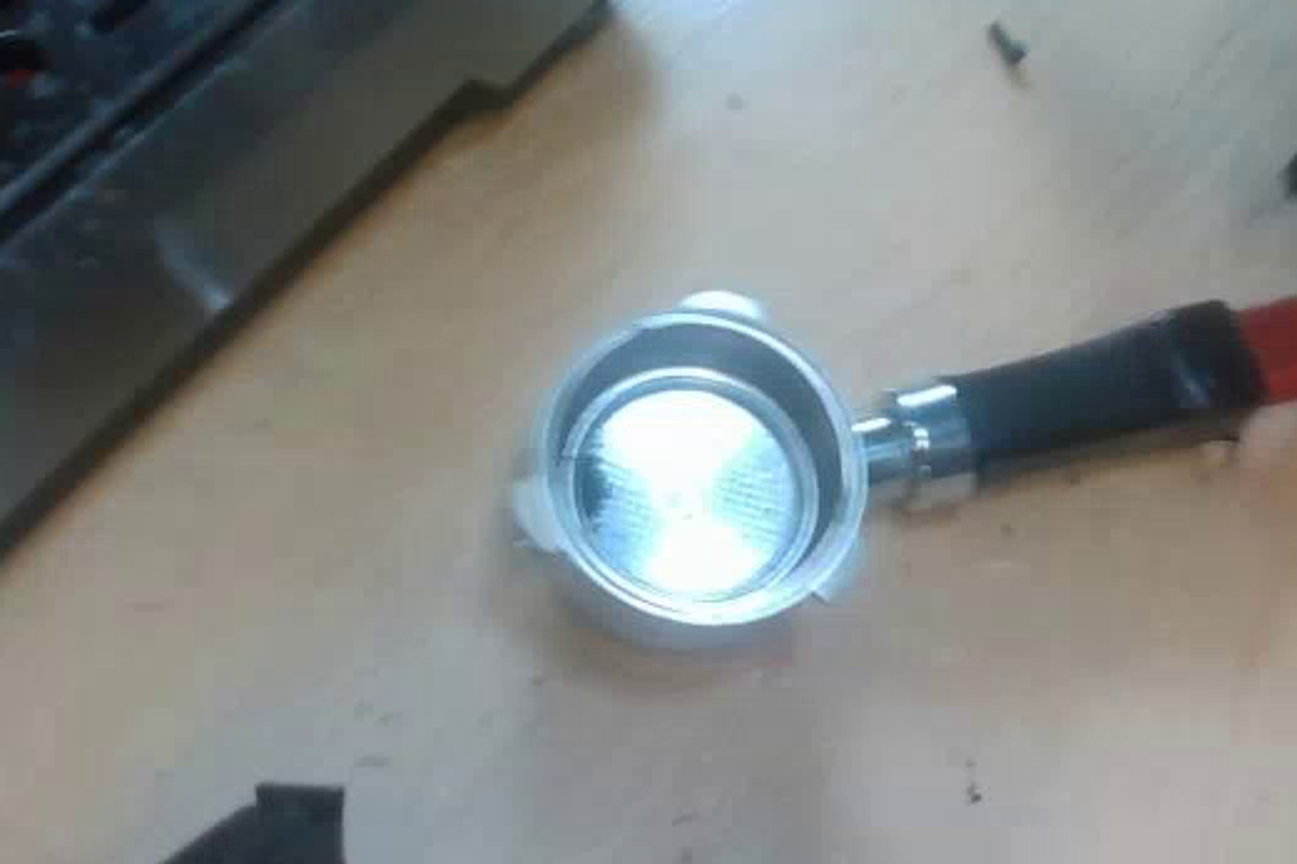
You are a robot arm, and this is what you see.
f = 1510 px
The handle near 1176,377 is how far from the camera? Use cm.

32

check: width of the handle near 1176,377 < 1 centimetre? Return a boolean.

false

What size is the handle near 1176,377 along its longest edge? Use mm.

64

